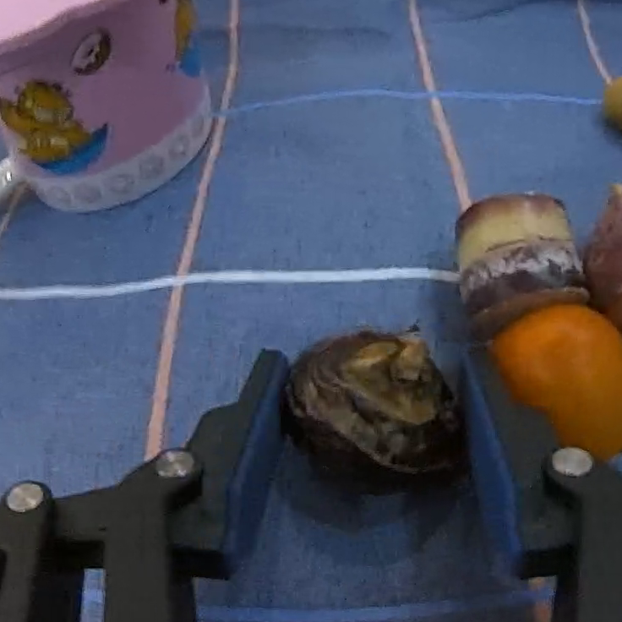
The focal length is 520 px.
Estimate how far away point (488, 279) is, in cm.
12.2
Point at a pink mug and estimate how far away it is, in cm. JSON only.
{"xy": [79, 40], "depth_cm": 12.5}
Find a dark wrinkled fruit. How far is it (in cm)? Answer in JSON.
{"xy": [370, 406], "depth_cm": 9.9}
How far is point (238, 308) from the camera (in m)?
0.14
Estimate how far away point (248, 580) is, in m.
0.09
